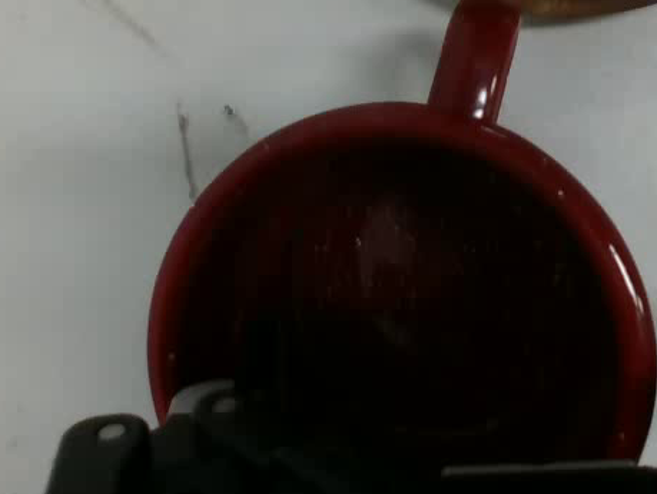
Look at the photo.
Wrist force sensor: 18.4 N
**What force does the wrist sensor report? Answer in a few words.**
18.4 N

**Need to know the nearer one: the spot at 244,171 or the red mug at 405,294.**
the spot at 244,171

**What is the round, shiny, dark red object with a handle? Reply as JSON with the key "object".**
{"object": "mug"}

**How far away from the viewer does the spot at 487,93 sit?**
Estimated at 17.2 cm.

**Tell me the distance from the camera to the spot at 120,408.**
The spot at 120,408 sits about 24.8 cm away.

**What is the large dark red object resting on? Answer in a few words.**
A white surface

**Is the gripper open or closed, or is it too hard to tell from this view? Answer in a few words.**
Too hard to tell

